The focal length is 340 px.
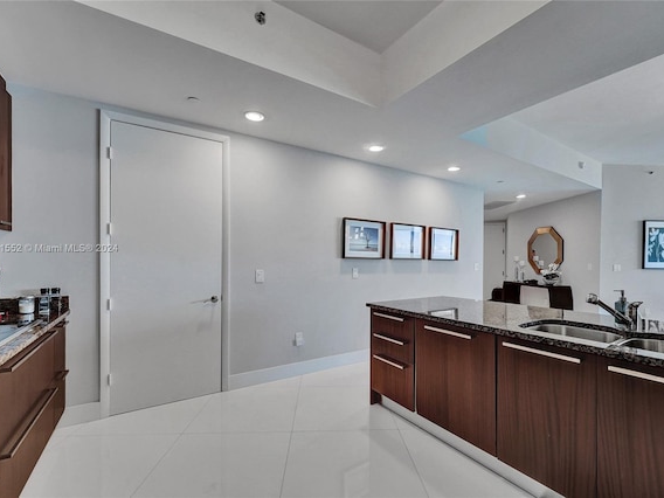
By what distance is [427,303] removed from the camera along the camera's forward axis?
2780 mm

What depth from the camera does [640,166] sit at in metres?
5.51

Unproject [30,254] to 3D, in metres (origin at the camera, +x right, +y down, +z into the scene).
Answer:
(-2.11, 0.04, 2.42)

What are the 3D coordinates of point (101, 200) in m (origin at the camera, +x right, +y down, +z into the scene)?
(-1.76, -0.37, 2.62)

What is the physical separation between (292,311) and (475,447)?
2052 mm

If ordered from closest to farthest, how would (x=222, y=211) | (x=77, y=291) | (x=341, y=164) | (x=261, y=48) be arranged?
1. (x=261, y=48)
2. (x=77, y=291)
3. (x=222, y=211)
4. (x=341, y=164)

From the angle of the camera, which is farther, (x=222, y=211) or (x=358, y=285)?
(x=358, y=285)

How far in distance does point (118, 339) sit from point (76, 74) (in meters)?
1.89

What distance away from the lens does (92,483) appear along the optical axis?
6.24 ft

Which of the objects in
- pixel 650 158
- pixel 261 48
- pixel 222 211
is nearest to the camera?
pixel 261 48

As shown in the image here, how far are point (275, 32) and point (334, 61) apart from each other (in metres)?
0.44

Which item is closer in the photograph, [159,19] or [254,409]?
[159,19]

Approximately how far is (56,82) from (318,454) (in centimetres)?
302

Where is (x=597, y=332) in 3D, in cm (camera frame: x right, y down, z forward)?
(152, 48, 187)

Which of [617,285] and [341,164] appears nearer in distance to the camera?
[341,164]

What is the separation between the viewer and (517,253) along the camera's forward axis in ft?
23.8

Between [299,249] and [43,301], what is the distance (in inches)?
81.3

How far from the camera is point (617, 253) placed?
18.3ft

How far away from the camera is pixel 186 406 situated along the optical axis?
2842 mm

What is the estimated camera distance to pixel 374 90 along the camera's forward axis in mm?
2518

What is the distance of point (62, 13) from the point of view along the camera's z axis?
1644 millimetres

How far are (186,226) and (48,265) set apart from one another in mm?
964

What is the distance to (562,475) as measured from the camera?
61.0 inches
